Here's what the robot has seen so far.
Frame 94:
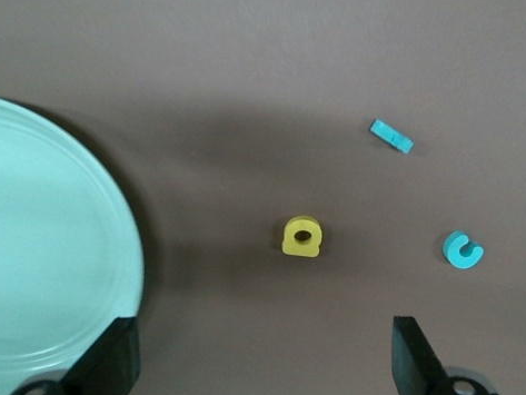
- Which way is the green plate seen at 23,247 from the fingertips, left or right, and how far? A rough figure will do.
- 16 cm left.
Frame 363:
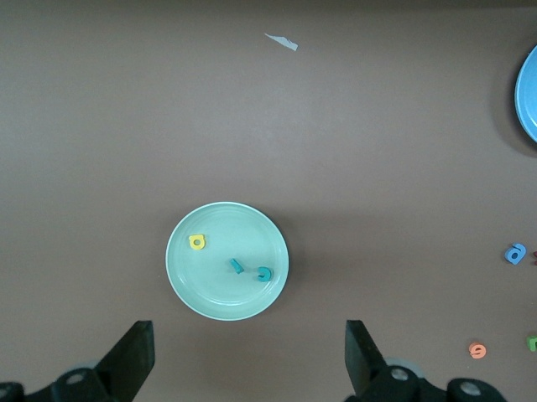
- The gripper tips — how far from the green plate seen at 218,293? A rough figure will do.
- 40 cm.
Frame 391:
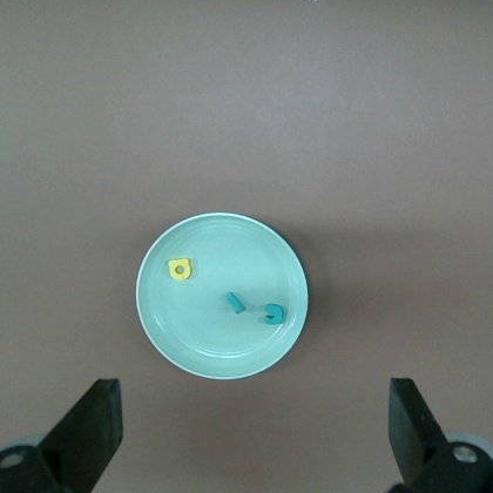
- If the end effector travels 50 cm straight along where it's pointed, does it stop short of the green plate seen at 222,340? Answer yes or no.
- No.
